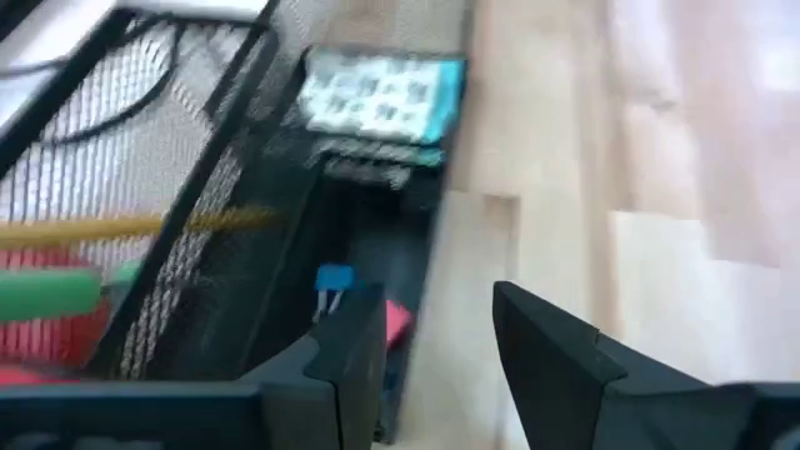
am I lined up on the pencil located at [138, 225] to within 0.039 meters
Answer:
No
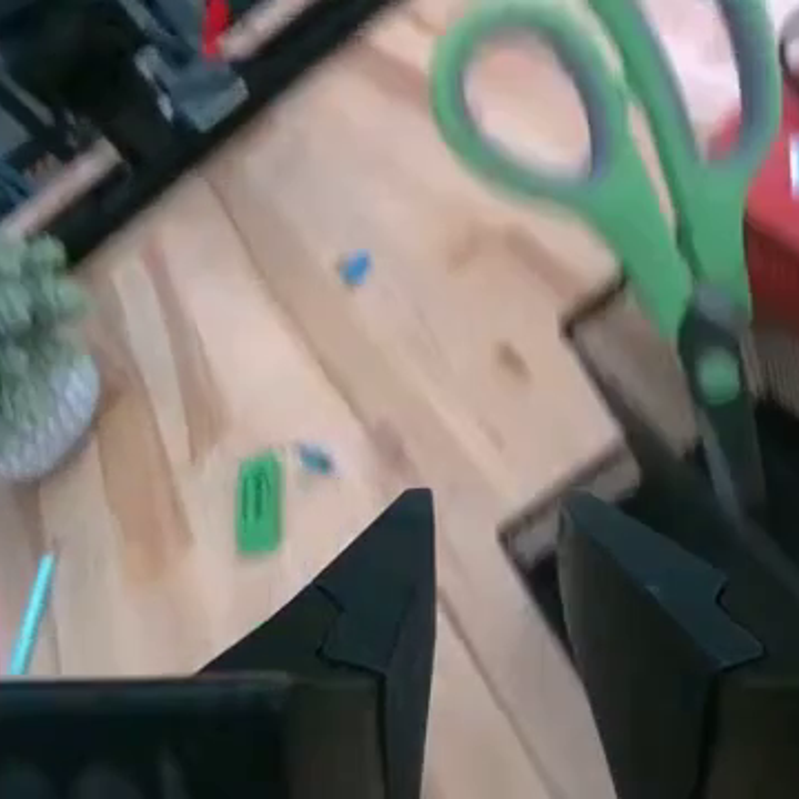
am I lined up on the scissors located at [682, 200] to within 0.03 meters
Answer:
No
